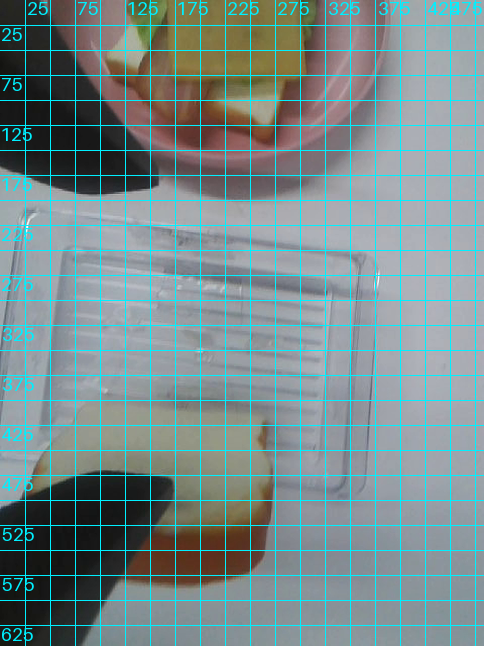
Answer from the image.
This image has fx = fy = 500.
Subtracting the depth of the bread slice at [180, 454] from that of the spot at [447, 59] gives 113 mm.
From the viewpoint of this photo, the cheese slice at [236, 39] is 302 mm away.
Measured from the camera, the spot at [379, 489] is 318 mm away.
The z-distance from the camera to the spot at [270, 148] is 312 mm.
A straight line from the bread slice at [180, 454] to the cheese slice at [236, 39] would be 239 mm long.
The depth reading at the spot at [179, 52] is 295 mm.
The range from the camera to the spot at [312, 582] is 308 mm.
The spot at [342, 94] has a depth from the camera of 325 mm.
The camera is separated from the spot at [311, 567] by 309 mm.
